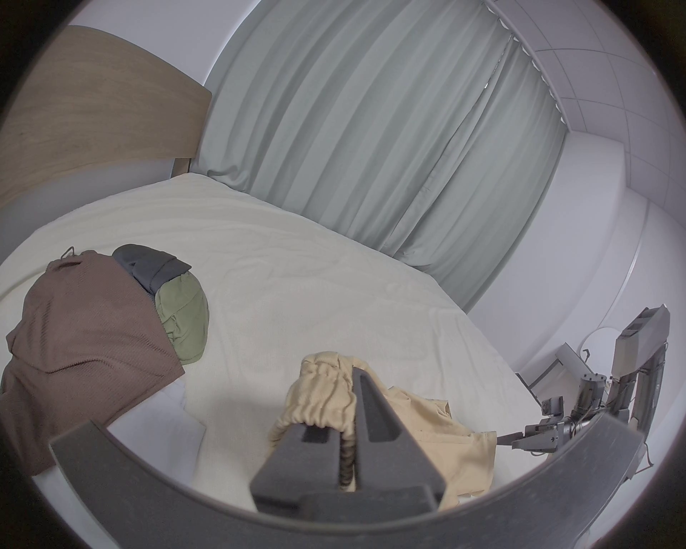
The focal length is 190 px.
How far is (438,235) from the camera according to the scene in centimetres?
133.2

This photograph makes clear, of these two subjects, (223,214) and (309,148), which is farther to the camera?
(309,148)

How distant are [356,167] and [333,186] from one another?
0.183 metres

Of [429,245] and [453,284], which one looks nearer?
[429,245]

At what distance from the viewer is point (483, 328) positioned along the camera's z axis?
1.627 metres

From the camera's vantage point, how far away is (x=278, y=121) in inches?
31.37

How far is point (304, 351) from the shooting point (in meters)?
0.318

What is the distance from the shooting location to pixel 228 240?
482 mm

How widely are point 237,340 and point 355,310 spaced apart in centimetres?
32.0

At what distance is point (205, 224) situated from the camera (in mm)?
473

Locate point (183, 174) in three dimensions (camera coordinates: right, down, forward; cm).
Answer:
(-82.6, -52.4, 70.2)

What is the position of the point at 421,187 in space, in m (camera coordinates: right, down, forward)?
(0.534, -0.594, 1.129)

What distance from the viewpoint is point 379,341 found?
1.467 feet

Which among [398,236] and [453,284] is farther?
[453,284]

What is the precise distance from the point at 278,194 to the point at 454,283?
169.3cm

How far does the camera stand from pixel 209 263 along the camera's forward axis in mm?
366

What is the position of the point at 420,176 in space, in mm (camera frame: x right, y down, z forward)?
(530, -669, 1112)

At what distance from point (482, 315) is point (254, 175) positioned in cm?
237.7

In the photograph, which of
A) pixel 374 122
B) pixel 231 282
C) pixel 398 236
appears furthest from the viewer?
pixel 398 236

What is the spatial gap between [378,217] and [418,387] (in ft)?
3.603

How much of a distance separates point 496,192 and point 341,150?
1321 mm

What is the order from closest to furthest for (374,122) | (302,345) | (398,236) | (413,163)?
1. (302,345)
2. (374,122)
3. (413,163)
4. (398,236)

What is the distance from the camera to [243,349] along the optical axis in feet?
0.860
